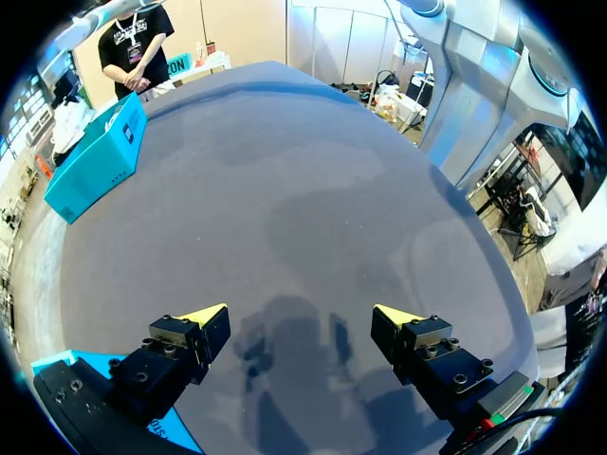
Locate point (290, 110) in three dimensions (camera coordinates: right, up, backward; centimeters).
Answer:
(-2.9, 31.5, -45.0)

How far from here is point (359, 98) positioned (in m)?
2.062

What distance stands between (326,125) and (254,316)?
414 millimetres

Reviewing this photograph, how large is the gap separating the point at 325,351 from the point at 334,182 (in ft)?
0.838

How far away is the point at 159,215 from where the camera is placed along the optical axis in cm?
28.9

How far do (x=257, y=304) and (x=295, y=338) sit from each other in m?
0.062

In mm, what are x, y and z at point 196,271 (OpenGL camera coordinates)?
(-145, -54, -247)

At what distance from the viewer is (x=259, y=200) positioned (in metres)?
0.305

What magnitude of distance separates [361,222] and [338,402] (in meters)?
0.252

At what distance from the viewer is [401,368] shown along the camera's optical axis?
63 mm

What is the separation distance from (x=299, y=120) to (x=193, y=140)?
25.6 centimetres

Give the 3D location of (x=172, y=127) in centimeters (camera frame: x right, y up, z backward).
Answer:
(-37.7, 30.5, -43.5)

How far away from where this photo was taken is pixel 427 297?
235mm

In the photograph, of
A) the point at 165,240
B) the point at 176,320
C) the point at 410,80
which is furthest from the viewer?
the point at 410,80

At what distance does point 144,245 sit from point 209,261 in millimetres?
137

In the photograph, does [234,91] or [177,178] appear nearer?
[177,178]

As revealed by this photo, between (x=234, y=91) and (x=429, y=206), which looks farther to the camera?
(x=234, y=91)

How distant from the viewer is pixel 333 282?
24.6 cm

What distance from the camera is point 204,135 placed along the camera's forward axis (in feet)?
1.313

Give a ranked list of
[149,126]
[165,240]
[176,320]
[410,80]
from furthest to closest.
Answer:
[410,80] > [149,126] > [165,240] > [176,320]

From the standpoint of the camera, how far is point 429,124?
1.996ft

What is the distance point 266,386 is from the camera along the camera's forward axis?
181 mm

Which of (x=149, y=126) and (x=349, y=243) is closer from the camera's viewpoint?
(x=349, y=243)
